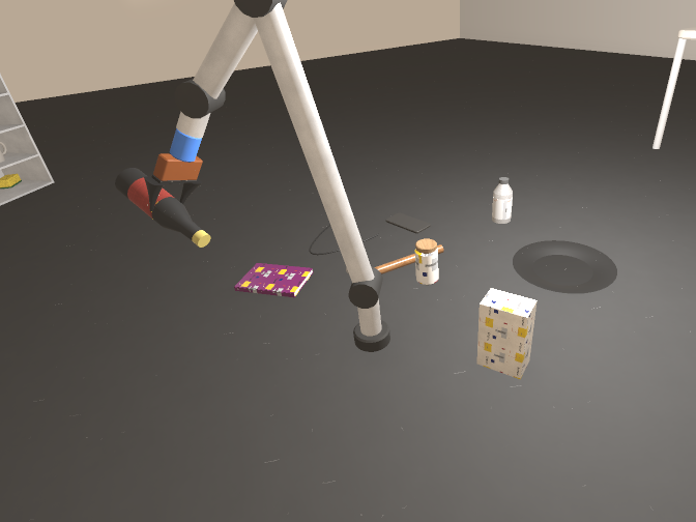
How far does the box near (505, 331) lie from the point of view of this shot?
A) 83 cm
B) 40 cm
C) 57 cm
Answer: A) 83 cm
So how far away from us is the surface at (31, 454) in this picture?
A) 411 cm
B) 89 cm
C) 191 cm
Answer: B) 89 cm
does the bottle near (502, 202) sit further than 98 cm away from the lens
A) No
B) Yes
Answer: B) Yes
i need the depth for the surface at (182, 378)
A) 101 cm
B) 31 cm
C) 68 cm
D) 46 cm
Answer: A) 101 cm
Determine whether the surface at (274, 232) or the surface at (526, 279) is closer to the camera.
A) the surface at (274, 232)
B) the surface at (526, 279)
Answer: B) the surface at (526, 279)
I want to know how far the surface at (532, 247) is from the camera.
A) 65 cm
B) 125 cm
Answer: B) 125 cm
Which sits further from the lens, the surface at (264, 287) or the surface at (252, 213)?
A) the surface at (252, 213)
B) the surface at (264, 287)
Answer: A) the surface at (252, 213)
